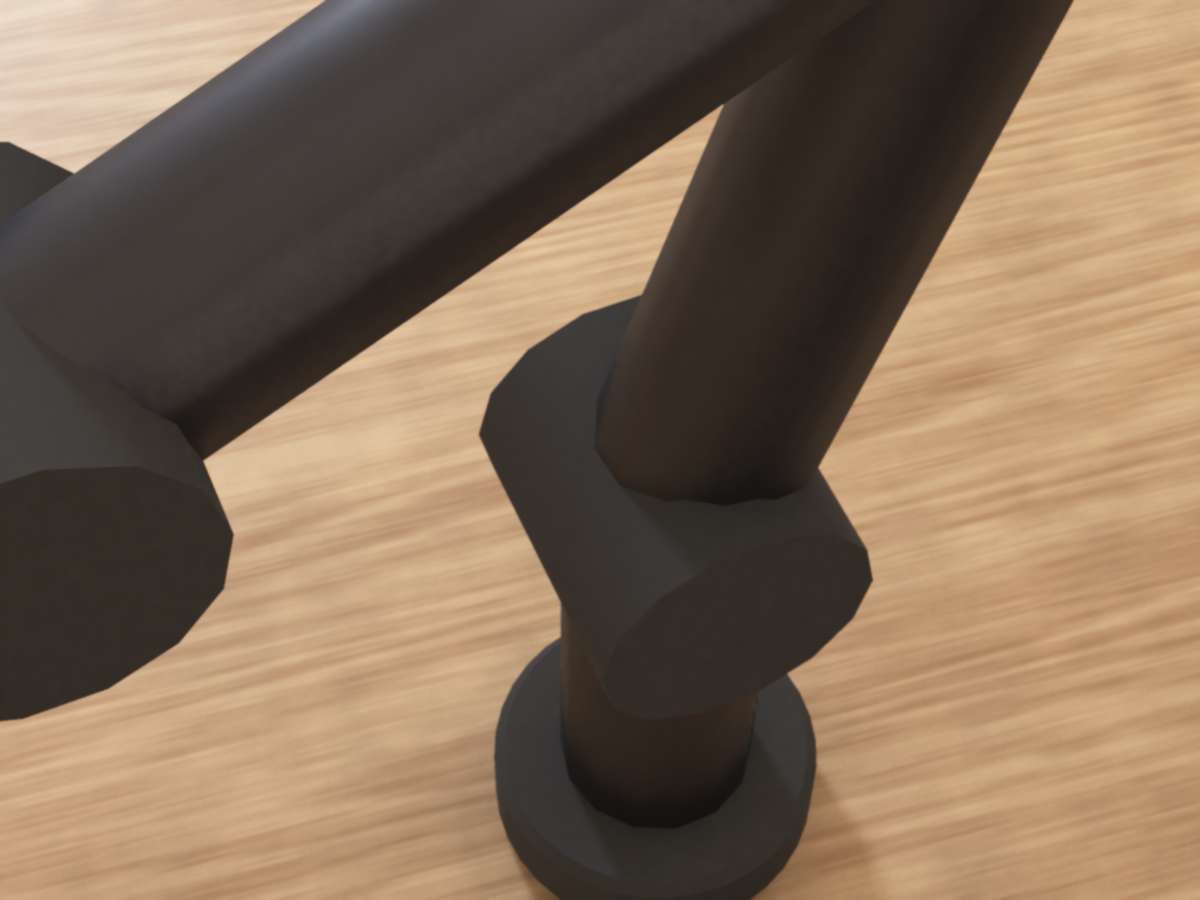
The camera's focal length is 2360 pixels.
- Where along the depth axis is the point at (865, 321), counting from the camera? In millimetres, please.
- ~658 mm
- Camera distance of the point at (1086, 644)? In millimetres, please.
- ~967 mm
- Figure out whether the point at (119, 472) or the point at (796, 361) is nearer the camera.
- the point at (119, 472)
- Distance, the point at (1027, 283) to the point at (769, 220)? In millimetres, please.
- ~466 mm
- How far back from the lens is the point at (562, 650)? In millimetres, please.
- ~835 mm
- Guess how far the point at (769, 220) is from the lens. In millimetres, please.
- ~636 mm
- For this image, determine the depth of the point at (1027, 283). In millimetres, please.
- ~1077 mm
